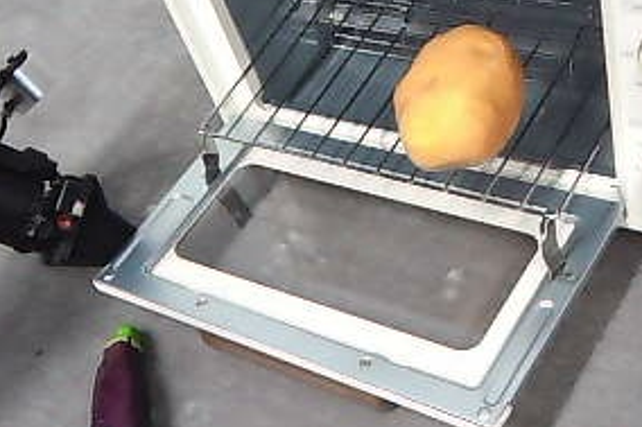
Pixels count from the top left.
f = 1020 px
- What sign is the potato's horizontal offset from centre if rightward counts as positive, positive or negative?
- positive
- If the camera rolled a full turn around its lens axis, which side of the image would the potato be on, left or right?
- right
